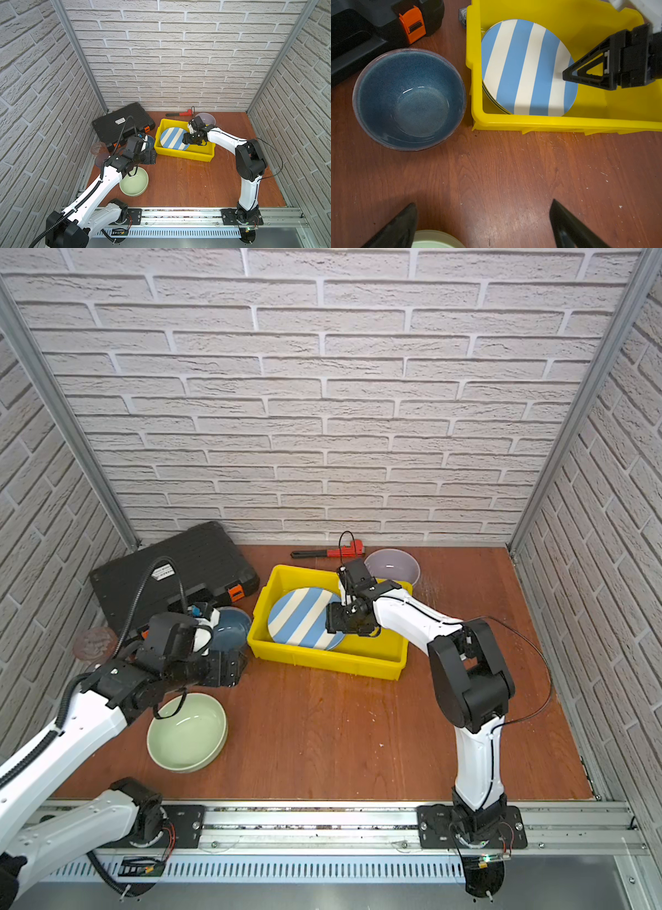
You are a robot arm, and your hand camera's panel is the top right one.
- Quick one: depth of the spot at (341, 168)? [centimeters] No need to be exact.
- Maybe 19 cm.
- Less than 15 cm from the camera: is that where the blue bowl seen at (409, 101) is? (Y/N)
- N.
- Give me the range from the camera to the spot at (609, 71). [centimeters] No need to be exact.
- 20 cm, roughly.
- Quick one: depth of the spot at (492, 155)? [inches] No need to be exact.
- It's about 10 in away.
